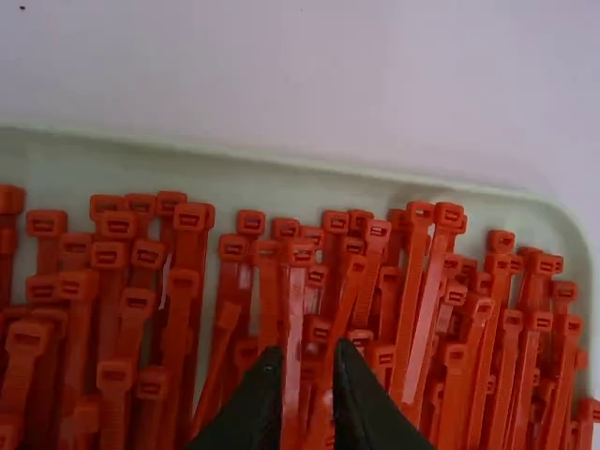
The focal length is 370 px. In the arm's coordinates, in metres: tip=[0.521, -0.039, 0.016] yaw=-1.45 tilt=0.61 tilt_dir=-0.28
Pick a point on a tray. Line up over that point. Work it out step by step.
Tray: at (61, 169)
Where the gripper would land: (290, 343)
Error right in the picture ≈ -0.070 m
Error up in the picture ≈ 0.054 m
Picture right, in the arm's axes = (cos(yaw), sin(yaw)) = (cos(-1.45), sin(-1.45)) = (0.121, -0.993)
Picture up, in the arm's axes = (-sin(yaw), cos(yaw)) = (0.993, 0.121)
Move = error right × picture right + error up × picture up = -0.070 × (0.121, -0.993) + 0.054 × (0.993, 0.121) = (0.045, 0.076) m
Target = tip + move = (0.521, -0.039) + (0.045, 0.076) = (0.566, 0.037) m
Length of the move = √(0.045² + 0.076²) = 0.088 m
Lined up to begin with (within 0.02 m)? 0.088 ≥ 0.02, so no
